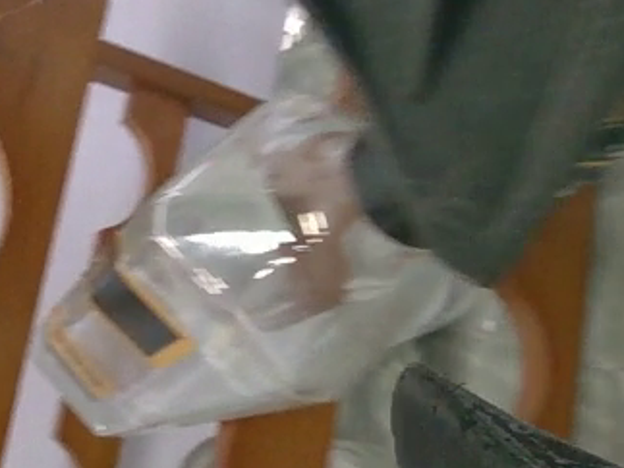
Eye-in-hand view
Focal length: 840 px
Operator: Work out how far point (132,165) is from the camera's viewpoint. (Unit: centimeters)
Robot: 57.9 centimeters
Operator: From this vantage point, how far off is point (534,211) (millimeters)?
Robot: 128 millimeters
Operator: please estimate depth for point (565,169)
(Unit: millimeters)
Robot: 119 millimeters
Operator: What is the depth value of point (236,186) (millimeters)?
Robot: 201 millimeters
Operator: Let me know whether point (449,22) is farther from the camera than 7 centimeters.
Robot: yep
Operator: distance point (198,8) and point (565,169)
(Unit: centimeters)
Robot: 62.3 centimeters
